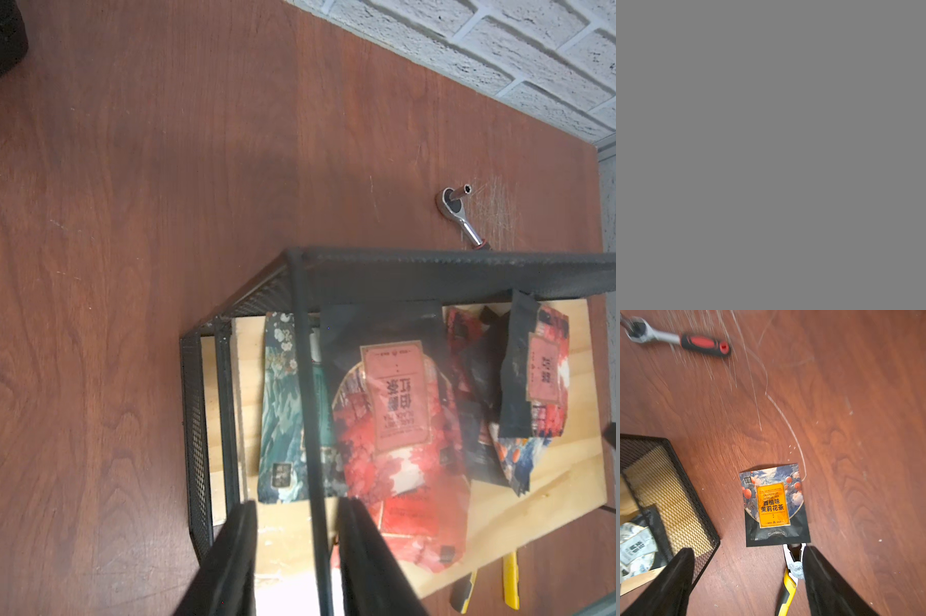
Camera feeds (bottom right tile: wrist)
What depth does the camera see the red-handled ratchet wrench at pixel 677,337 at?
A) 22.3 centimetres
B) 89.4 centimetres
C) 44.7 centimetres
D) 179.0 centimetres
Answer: A) 22.3 centimetres
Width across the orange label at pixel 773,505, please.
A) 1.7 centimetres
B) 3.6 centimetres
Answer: B) 3.6 centimetres
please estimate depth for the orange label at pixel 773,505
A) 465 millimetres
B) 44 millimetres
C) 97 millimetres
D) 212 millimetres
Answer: D) 212 millimetres
